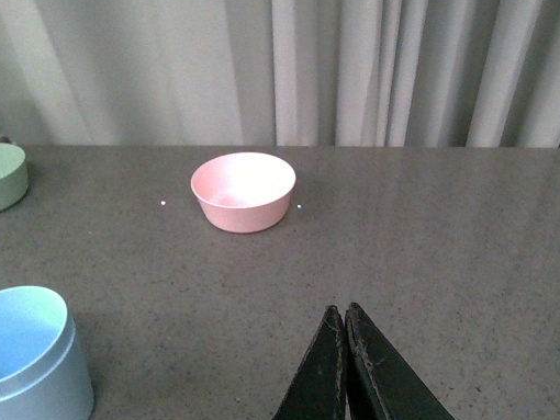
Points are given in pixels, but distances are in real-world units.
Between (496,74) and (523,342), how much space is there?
0.395 metres

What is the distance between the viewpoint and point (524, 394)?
32.0 cm

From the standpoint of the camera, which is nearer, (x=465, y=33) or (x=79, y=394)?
(x=79, y=394)

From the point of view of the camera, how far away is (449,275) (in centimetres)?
43.0

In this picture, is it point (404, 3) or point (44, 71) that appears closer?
point (404, 3)

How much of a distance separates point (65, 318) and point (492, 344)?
329 mm

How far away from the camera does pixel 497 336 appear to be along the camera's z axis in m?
0.367

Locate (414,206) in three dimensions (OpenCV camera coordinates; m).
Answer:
(0.167, -0.004, 0.532)

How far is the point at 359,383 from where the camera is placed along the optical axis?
0.080m

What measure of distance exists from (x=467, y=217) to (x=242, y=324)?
0.300 meters

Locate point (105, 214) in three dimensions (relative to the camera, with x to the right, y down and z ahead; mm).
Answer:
(-208, 6, 538)

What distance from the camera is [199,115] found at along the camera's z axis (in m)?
0.664

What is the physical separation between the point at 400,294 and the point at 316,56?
0.353 meters

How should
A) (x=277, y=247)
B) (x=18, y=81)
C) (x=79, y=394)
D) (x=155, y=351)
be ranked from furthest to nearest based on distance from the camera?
(x=18, y=81), (x=277, y=247), (x=155, y=351), (x=79, y=394)

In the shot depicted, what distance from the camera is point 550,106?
1.992ft

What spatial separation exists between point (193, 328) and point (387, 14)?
433 mm

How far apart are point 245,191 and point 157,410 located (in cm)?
29.4

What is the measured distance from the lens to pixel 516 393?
321mm

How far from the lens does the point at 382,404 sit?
0.067 meters

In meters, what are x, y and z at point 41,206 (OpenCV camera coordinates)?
(-0.294, -0.004, 0.555)

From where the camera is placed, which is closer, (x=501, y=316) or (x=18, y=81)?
(x=501, y=316)

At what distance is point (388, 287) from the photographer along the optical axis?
0.418 m

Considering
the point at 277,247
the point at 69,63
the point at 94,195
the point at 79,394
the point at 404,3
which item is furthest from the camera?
the point at 69,63
